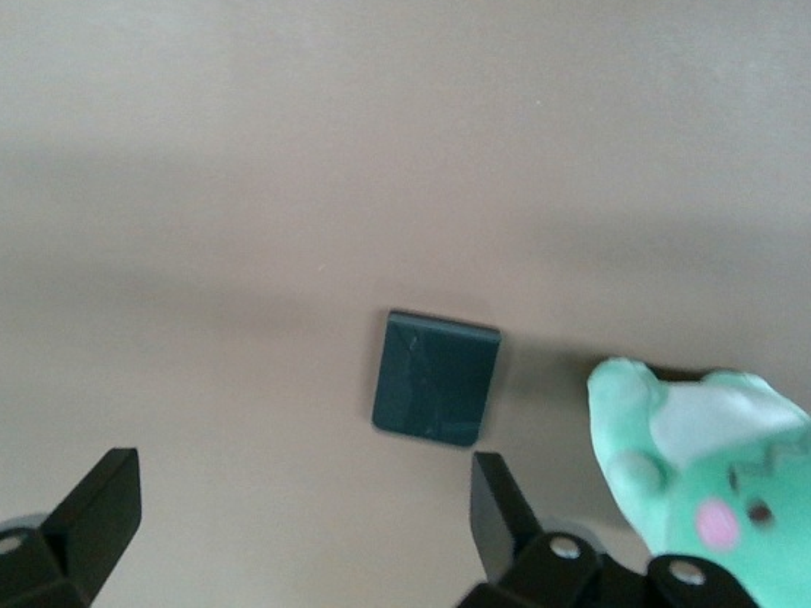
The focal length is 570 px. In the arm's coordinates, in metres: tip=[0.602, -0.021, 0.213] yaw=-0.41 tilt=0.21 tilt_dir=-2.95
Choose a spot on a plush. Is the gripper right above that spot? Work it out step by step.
Plush: at (705, 461)
Going straight down, the gripper lands at: (384, 277)
Gap right in the picture ~ 0.148 m
Gap up in the picture ~ -0.042 m
Picture right, in the arm's axes = (cos(yaw), sin(yaw)) = (cos(-0.41), sin(-0.41)) = (0.917, -0.399)
Picture up, in the arm's axes = (-sin(yaw), cos(yaw)) = (0.399, 0.917)
Move = gap right * picture right + gap up * picture up = 0.148 * (0.917, -0.399) + (-0.042) * (0.399, 0.917) = (0.119, -0.098) m
New position = tip + move = (0.602, -0.021) + (0.119, -0.098) = (0.721, -0.119) m
Length of the move = sqrt(0.119**2 + (-0.098)**2) = 0.154 m
Lined up (within 0.02 m)? 0.154 >= 0.02, so no
